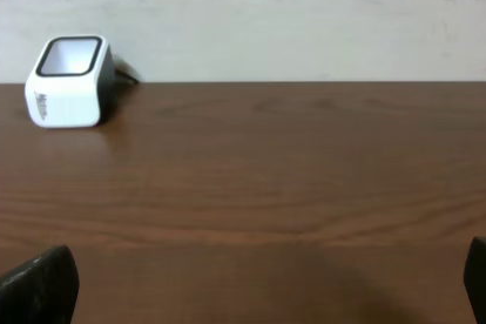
[request] if the hand moves 22cm straight ahead, does it still fall short of the white barcode scanner
(yes/no)
[reply] Yes.
[request] How far do I shift left or right to line up with the white barcode scanner? (in centimetres) Round it. Use signs: + is right.
[reply] -24
